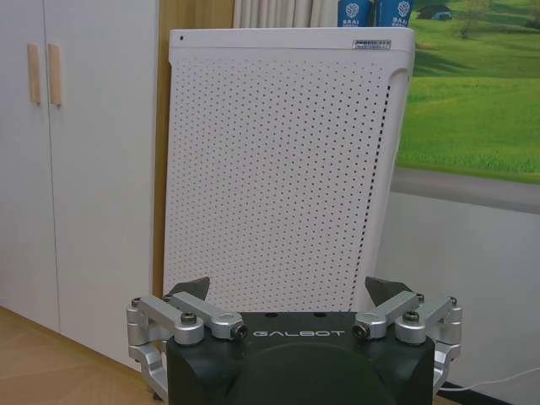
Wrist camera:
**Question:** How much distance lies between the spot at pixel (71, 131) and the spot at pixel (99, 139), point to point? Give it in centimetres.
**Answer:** Best guess: 11.3 centimetres.

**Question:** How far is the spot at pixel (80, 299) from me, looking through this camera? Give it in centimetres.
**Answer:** The depth is 108.8 centimetres.

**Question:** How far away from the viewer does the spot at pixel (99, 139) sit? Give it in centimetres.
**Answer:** About 93.1 centimetres from the camera.

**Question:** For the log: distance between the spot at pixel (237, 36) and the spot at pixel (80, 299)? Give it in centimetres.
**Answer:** My estimate is 94.7 centimetres.

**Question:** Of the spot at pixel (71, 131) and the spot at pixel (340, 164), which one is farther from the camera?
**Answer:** My answer is the spot at pixel (71, 131).

